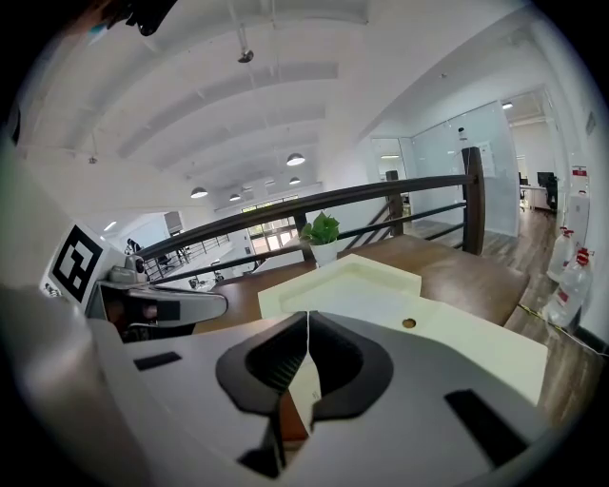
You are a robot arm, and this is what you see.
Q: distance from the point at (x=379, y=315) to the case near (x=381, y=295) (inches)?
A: 2.5 in.
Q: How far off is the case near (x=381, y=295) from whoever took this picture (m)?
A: 0.315 m.
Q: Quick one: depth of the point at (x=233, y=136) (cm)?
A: 325.3 cm.
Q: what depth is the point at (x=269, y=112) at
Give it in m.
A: 2.823 m.
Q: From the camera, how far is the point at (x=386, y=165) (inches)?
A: 133.0 in.
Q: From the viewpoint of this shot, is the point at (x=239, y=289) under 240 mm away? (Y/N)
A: N.
